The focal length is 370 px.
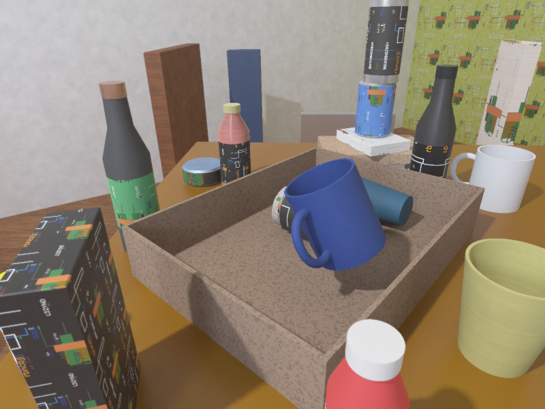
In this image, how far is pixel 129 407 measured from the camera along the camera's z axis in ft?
0.96

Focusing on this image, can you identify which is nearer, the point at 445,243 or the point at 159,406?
the point at 159,406

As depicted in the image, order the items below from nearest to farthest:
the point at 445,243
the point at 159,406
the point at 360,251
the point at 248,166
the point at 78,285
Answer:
the point at 78,285, the point at 159,406, the point at 360,251, the point at 445,243, the point at 248,166

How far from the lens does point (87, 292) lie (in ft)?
0.74

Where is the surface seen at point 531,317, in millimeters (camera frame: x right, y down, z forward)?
(205, 89, 290)

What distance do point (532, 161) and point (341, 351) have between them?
503 mm

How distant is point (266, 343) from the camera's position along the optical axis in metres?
0.31

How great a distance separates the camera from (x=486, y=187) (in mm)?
613

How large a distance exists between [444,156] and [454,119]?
0.189 feet

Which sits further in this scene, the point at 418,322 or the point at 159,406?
the point at 418,322

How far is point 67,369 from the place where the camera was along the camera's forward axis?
0.22 meters

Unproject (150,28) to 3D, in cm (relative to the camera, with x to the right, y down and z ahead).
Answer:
(-84.7, -121.4, 253.5)

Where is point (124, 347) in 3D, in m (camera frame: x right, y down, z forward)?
(-0.121, 0.116, 0.298)

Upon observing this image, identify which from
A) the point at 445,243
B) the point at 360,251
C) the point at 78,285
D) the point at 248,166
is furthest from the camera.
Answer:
the point at 248,166

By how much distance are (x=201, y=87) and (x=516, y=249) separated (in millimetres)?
1903

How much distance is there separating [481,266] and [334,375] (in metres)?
0.23

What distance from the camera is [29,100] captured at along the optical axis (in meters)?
2.32

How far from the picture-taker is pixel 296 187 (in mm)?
430

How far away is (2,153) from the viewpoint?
7.690 ft

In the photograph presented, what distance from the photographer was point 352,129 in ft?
2.70

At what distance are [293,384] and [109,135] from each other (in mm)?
359

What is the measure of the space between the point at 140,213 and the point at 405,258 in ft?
1.20
